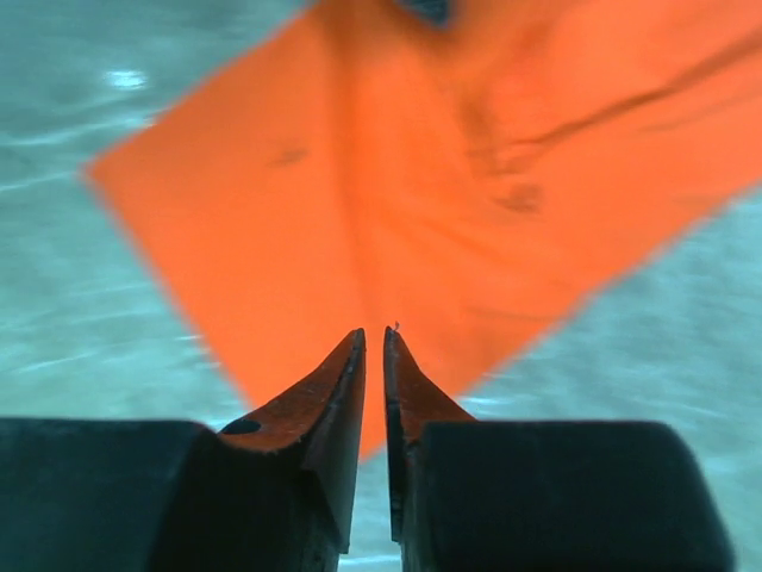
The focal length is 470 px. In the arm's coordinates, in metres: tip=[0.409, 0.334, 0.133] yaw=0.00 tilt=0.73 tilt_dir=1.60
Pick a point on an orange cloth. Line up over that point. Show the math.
Orange cloth: at (382, 169)
Going straight down, the gripper lands at: (387, 288)
Offset right in the picture: about -0.003 m
Offset up in the picture: about 0.064 m
Picture right, in the arm's axes = (cos(yaw), sin(yaw)) = (cos(0.00), sin(0.00)) = (1.000, 0.000)
Picture up, in the arm's axes = (-sin(yaw), cos(yaw)) = (0.000, 1.000)
Move = offset right * picture right + offset up * picture up = -0.003 * (1.000, 0.000) + 0.064 * (0.000, 1.000) = (-0.003, 0.064) m
Goal = tip + move = (0.409, 0.334) + (-0.003, 0.064) = (0.406, 0.398) m
Distance to move = sqrt((-0.003)^2 + 0.064^2) = 0.064 m
Lined up to begin with (within 0.02 m)? 0.064 >= 0.02, so no
